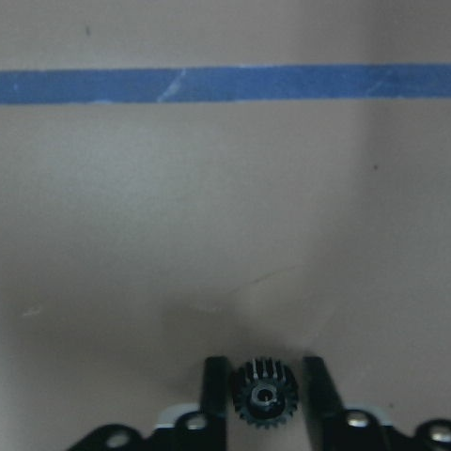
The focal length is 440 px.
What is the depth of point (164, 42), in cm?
13.0
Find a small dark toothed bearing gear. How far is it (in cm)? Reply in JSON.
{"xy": [263, 384], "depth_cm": 14.6}
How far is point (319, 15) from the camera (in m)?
0.13
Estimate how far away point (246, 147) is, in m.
0.14
